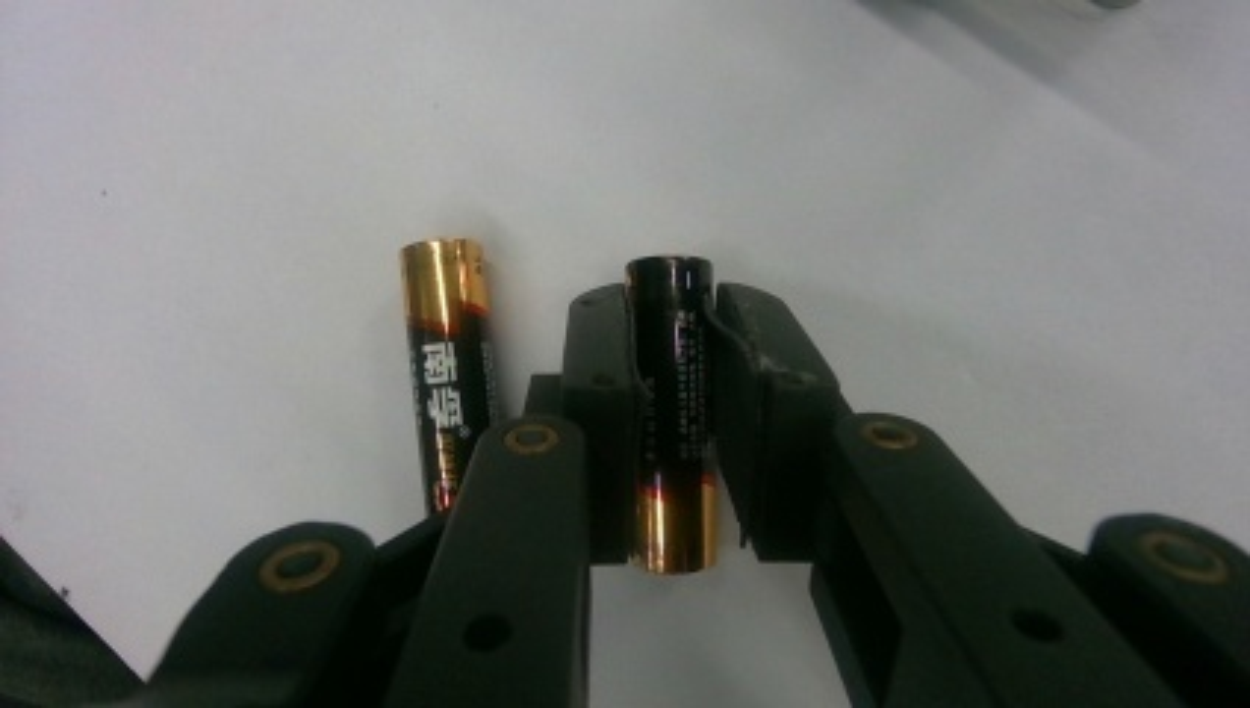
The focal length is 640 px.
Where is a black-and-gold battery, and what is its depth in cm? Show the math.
Position in the image: (443, 264)
Endpoints: (414, 377), (494, 370)
Apparent size = sqrt((494 - 414)**2 + (377 - 370)**2) = 80 px
Actual size ~ 1.3 cm
Depth = focal length * actual size / apparent size = 640 * 1.3 / 80 = 10.4 cm
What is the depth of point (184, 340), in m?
0.13
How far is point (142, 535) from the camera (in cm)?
12.8
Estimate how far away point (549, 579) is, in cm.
5.4
